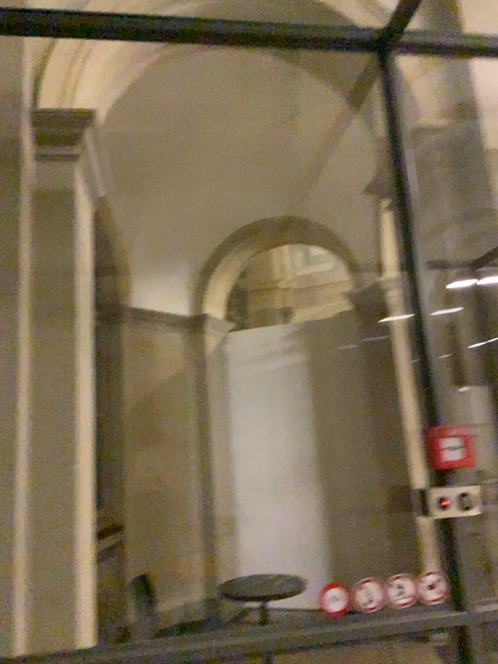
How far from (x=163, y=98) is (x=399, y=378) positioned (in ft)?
10.7

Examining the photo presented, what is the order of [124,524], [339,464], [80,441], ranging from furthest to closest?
[80,441], [339,464], [124,524]

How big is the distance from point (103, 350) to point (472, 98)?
2.15m

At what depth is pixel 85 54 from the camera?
2.57m

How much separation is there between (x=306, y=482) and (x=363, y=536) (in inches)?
9.4

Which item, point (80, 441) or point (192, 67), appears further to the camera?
point (192, 67)

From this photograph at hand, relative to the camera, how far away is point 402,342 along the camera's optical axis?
6.13 ft

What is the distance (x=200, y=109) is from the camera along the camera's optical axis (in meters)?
4.45

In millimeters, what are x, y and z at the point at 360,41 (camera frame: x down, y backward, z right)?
(-1108, -2158, 441)

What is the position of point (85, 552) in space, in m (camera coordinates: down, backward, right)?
(0.87, -2.10, -0.62)

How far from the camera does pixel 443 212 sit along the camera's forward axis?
281 cm

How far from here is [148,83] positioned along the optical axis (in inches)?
152

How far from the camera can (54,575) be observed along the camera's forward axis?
2.05 meters

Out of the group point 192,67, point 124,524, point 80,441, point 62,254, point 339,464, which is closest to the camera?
point 124,524

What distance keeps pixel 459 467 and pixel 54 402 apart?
1.51 metres

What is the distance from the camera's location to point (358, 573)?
172 cm

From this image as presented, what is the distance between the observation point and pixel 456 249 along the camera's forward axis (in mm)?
2707

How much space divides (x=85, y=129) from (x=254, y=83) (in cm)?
200

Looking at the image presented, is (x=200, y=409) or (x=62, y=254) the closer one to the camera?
(x=200, y=409)

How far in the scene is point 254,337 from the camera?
1.82 m

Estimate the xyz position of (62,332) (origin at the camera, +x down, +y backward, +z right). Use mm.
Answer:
(29, -2205, -742)

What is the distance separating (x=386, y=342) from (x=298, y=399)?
355 millimetres

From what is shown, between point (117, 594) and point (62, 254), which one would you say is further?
point (62, 254)
